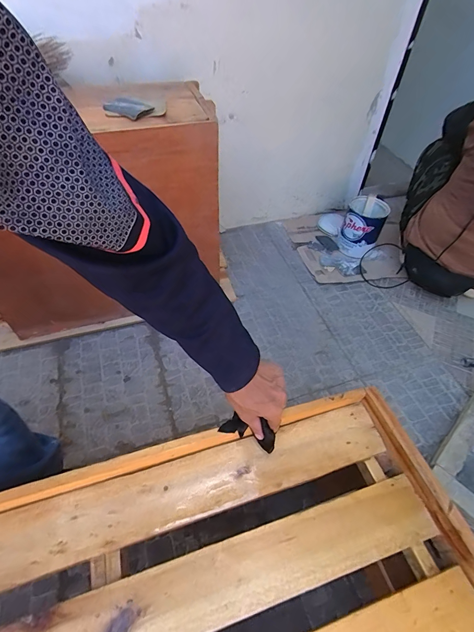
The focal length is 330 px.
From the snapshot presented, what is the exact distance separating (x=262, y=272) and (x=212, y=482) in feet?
3.136

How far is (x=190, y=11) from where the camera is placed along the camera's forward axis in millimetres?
1171

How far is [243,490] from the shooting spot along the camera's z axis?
1.609 ft

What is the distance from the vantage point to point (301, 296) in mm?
1249

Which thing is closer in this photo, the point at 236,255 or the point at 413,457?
the point at 413,457

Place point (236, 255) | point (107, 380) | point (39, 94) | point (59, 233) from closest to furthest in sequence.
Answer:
point (39, 94) → point (59, 233) → point (107, 380) → point (236, 255)

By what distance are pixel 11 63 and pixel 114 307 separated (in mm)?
966

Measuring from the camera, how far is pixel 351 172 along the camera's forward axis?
1.448 meters

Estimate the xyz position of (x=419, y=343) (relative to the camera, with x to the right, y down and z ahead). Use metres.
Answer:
(0.621, 0.093, 1.109)

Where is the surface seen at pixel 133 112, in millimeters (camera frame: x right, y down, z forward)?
(-233, -458, 736)

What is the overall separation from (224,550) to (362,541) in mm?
189

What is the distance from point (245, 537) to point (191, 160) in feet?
2.531

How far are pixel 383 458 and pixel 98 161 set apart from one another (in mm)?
572

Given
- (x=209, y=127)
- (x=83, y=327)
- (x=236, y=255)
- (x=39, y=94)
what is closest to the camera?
(x=39, y=94)

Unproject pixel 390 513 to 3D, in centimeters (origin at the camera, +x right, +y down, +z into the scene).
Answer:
(22.0, 28.3, 46.9)

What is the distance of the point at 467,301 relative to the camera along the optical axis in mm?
1228

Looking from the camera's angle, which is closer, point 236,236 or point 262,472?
point 262,472

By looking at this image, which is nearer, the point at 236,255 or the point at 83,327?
the point at 83,327

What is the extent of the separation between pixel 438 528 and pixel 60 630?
1.652 feet

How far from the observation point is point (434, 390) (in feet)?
3.293

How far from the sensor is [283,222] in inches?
59.84

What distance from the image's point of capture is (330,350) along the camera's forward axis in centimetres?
109.5

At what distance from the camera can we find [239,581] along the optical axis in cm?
41.6
